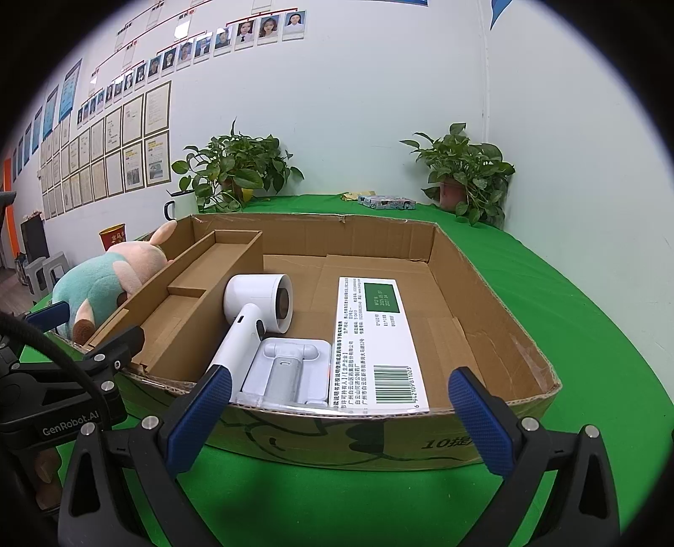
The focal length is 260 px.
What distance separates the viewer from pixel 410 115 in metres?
0.914

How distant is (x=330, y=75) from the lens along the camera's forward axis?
860 mm

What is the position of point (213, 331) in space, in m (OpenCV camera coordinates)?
(-0.110, 0.036, 0.208)

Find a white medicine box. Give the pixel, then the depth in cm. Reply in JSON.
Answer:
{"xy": [375, 341], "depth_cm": 20.9}

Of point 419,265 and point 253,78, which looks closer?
point 419,265

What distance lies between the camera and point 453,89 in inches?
31.83

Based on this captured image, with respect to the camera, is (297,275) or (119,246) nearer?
(119,246)

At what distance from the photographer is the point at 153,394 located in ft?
0.363

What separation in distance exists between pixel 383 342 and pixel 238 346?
0.115 m

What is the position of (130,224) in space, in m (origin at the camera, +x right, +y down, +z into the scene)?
(-1.456, -0.460, 1.333)

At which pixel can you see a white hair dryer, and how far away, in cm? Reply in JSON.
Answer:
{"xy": [257, 312], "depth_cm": 21.2}

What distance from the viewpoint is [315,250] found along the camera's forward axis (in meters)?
0.429

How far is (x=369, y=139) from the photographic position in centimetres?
99.6

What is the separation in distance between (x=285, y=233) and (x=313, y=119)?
87.3cm

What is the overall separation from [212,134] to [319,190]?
66.3 centimetres

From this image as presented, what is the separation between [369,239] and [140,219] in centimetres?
168.8

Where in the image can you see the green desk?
[587, 306]

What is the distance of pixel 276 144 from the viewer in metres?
1.017

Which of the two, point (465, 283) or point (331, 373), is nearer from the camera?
point (331, 373)

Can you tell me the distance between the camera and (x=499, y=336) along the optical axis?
0.594ft
